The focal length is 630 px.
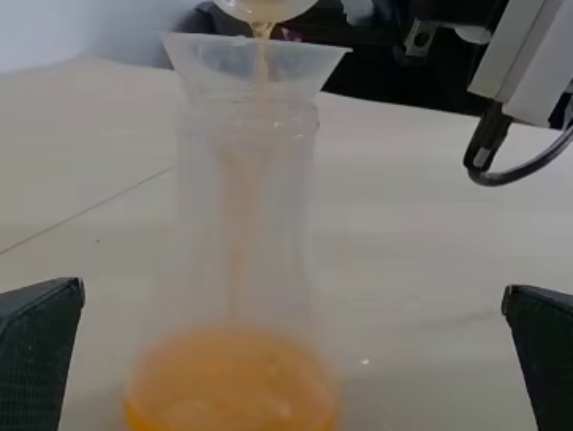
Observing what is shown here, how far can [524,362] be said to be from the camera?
0.098 meters

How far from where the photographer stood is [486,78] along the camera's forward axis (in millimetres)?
213

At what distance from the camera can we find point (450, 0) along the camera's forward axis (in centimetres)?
20.8

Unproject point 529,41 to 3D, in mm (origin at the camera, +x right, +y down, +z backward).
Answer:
(76, -55, -205)

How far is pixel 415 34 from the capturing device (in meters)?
0.221

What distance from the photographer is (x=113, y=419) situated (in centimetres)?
23.5

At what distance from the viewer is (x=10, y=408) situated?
6.8cm

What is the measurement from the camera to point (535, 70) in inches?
8.18

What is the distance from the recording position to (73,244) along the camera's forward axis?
381mm

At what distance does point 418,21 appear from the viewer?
0.709 ft
